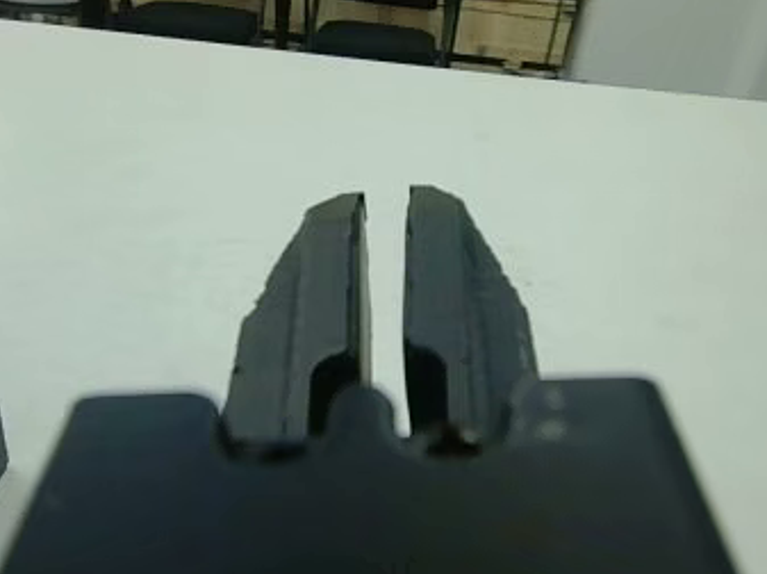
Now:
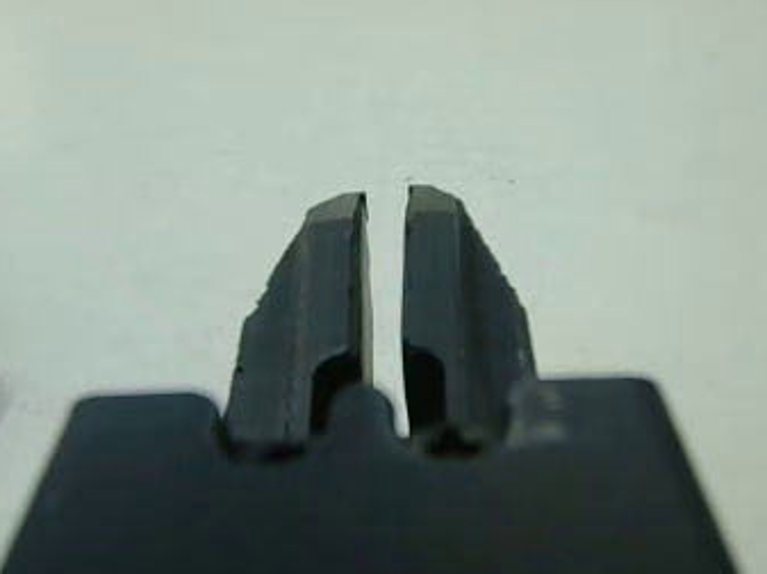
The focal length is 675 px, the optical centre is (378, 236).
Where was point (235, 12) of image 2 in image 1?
[238, 104]
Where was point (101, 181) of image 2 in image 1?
[118, 266]
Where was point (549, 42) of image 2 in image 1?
[544, 151]
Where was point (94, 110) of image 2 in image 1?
[104, 193]
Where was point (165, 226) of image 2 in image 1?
[189, 317]
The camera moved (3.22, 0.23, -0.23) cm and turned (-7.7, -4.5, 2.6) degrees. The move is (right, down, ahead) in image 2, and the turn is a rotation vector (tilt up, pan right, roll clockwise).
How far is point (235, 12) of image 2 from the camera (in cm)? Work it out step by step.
Match in image 1: (238, 104)
Lens distortion: small
Without the rotation = (238, 104) rotated by (7.7, 4.5, -2.6) degrees = (281, 15)
Disparity in x = 281 − 235 = 46 px
Pixels from centre = 281 − 378 = -97 px
Depth = (focal length × move right − pixels from centre × move ahead) / disparity = (675 × 3.22 − (-97) × (-0.23)) / 46 = (2173.5 − 22.31) / 46 = 2151.19 / 46 = 46.8 cm
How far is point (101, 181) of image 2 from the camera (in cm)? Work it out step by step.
Match in image 1: (118, 266)
Lens distortion: small
Without the rotation = (118, 266) rotated by (7.7, 4.5, -2.6) degrees = (176, 186)
Disparity in x = 176 − 101 = 75 px
Pixels from centre = 176 − 378 = -202 px
Depth = (focal length × move right − pixels from centre × move ahead) / disparity = (675 × 3.22 − (-202) × (-0.23)) / 75 = (2173.5 − 46.46) / 75 = 2127.04 / 75 = 28.4 cm
